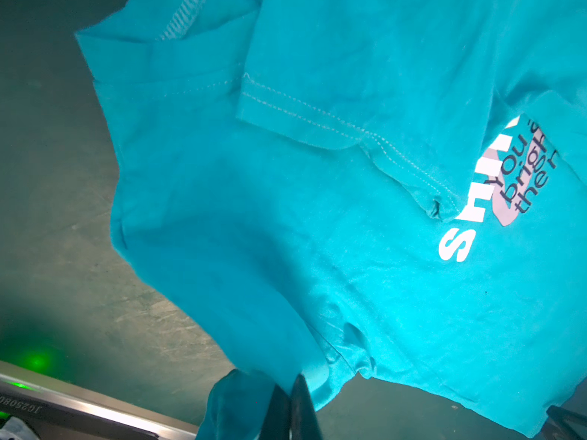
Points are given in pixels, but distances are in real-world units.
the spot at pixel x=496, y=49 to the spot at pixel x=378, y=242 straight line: 12.0 centimeters.
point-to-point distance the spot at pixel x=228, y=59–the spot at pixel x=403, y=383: 28.7 centimeters.
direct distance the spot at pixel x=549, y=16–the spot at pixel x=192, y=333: 29.0 centimeters.
